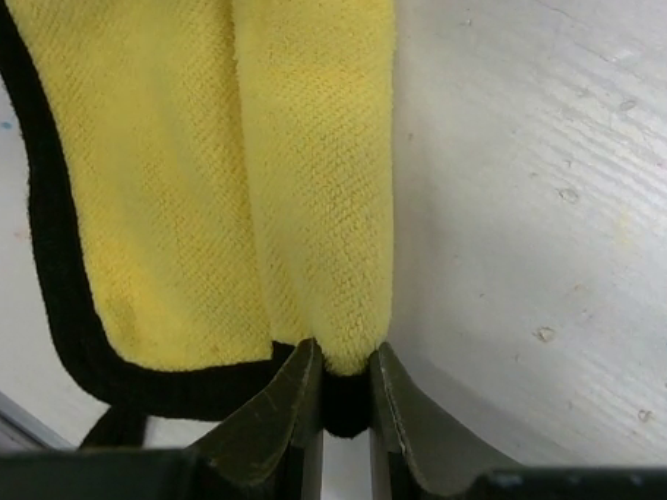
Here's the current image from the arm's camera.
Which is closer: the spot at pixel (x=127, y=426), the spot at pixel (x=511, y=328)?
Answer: spot at pixel (x=511, y=328)
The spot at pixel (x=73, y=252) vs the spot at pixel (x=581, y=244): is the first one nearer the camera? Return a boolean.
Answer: false
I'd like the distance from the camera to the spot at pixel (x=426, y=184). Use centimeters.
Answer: 15.3
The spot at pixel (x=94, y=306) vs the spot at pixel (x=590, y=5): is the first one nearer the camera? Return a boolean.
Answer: false
